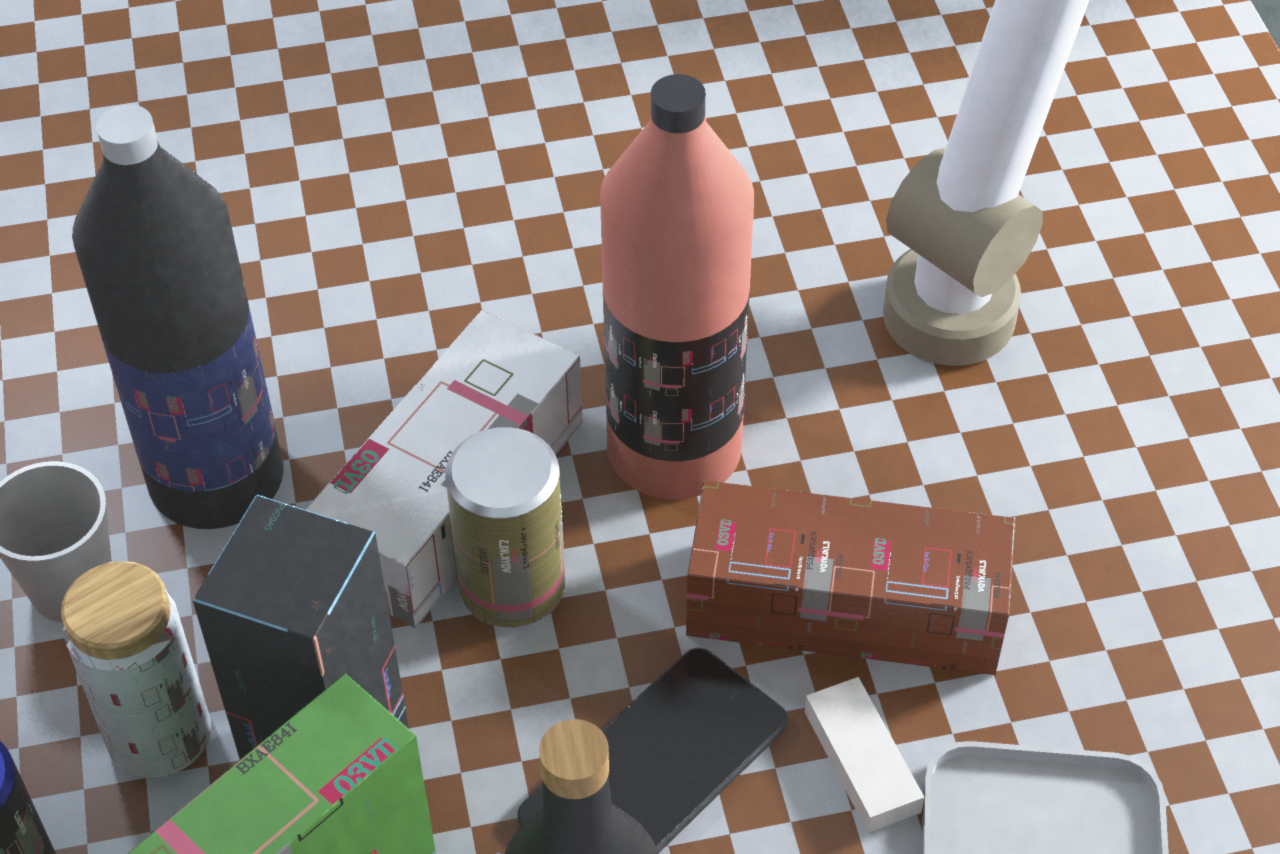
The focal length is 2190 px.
(1) I'm trying to tell which is farther from the camera, the box at (295, 618) or the block at (863, 754).
a) the box
b) the block
Solution: b
(2) From the camera's viewpoint, is the surface at (56, 209) closer in than the cup at (51, 525)?
a) Yes
b) No
Solution: b
(3) If you stretched a string from the phone at (683, 743) straight to the box at (295, 618), how long would it be? I need it in feet. Round it.
Solution: 1 foot
